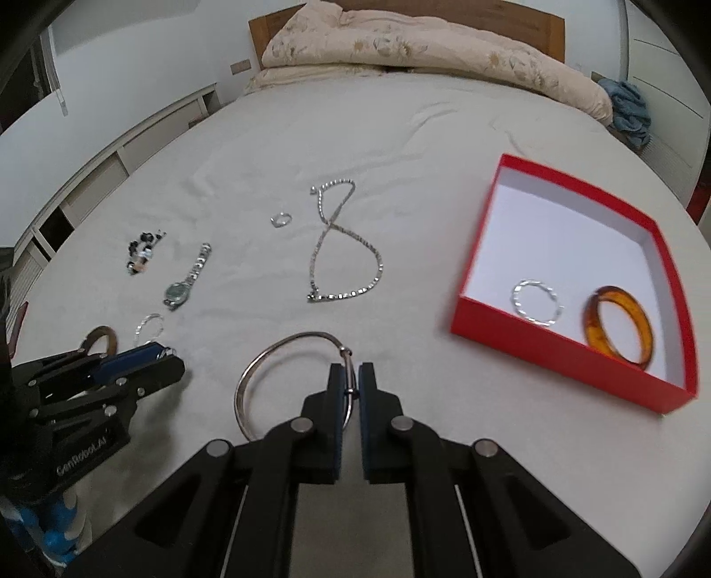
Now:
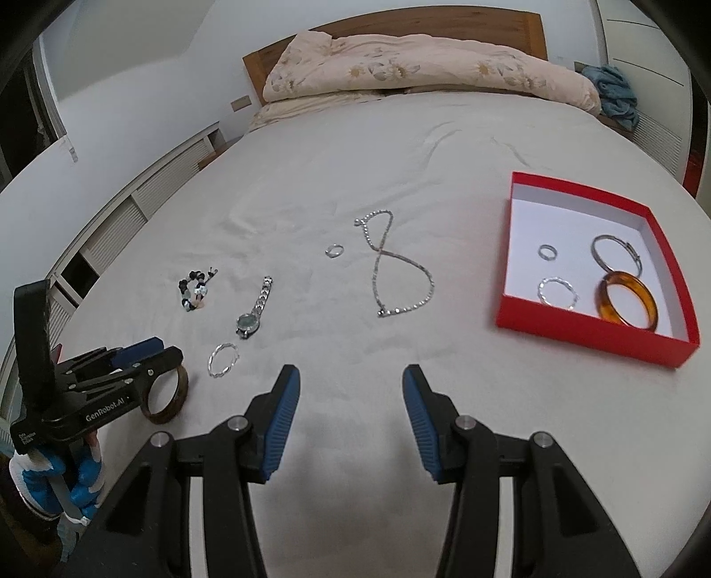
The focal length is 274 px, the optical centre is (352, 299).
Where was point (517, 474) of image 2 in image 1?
on the gripper
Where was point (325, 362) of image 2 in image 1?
[239, 347]
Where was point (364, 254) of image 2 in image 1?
[311, 226]
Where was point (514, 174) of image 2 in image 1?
[503, 157]
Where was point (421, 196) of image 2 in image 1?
[393, 170]
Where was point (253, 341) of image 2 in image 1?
[179, 314]
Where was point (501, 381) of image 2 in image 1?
[442, 406]
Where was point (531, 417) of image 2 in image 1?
hidden
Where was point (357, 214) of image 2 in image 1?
[316, 181]
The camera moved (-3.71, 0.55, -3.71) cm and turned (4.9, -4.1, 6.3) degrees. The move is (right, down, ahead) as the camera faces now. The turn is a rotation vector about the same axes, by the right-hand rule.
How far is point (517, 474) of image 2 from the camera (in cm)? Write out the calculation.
Match in image 1: it moves with the camera, so can't triangulate
Depth ≈ 6.2 cm
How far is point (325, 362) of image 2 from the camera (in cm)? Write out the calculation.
Match in image 1: (239, 347)
Lens distortion: too large to triangulate
Depth ≈ 20.8 cm
